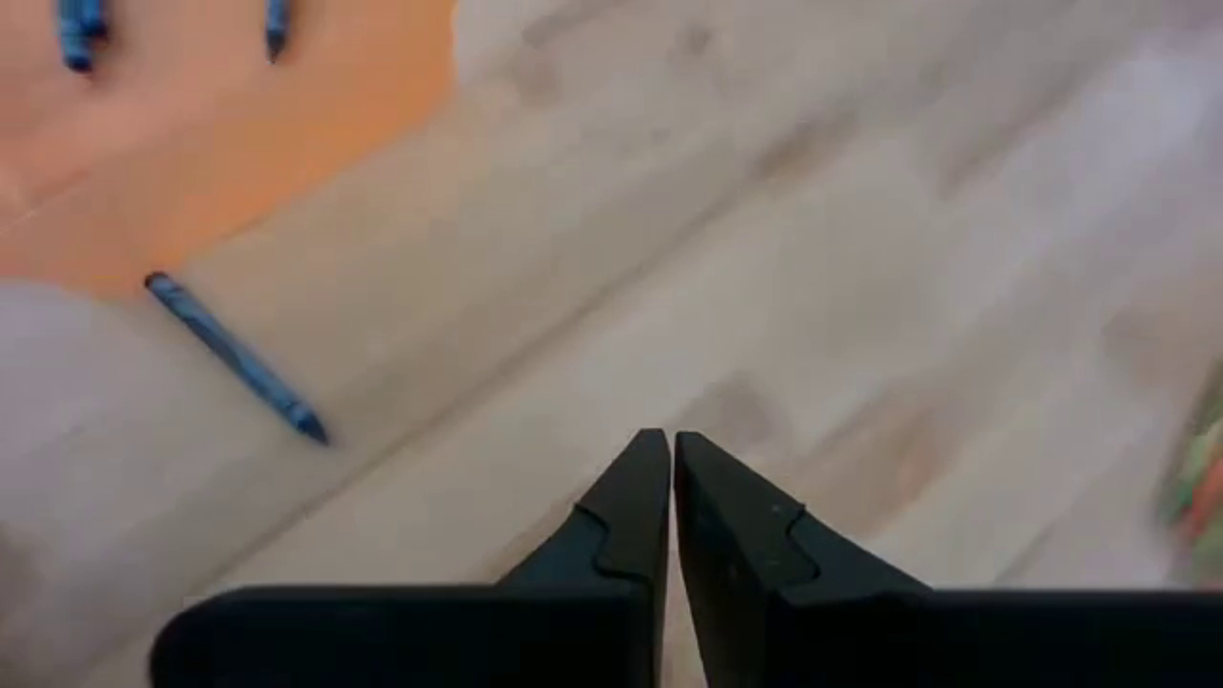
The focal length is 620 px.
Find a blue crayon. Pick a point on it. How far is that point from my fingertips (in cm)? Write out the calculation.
Where the fingertips would meet: pixel (674, 458), depth ≈ 11.0 cm
Blue crayon: pixel (163, 287), depth ≈ 23.3 cm
Ahead = object depth - fingertip depth = 23.3 - 11.0 = 12.3 cm
Right of the fingertips ≈ -18.3 cm
Down from the fingertips ≈ -4.3 cm
Total distance = √(ahead² + right² + down²) = √(12.3² + (-18.3)² + (-4.3)²) = 22.5 cm
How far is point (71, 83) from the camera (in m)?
0.246
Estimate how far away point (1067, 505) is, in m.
0.255
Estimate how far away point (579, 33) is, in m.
0.275
